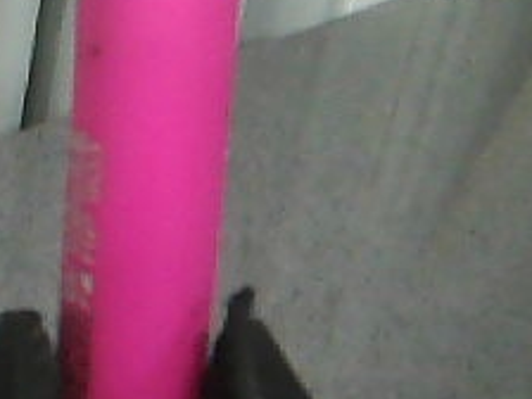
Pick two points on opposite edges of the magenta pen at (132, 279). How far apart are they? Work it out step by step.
Physical size: about 1.4 cm
Edges: (64, 275), (215, 285)
Size in the image = sqrt((215 - 64)^2 + (285 - 275)^2) = 151 px
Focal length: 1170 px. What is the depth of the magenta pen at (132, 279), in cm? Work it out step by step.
Distance from the camera = focal length * physical size / size in the image = 1170 * 1.4 / 151 = 10.8 cm
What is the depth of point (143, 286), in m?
0.10
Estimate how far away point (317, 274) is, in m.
0.55
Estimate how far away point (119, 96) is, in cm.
10.1
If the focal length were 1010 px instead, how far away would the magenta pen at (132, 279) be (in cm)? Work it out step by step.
Distance from the camera = focal length * physical size / size in the image = 1010 * 1.4 / 151 = 9.4 cm
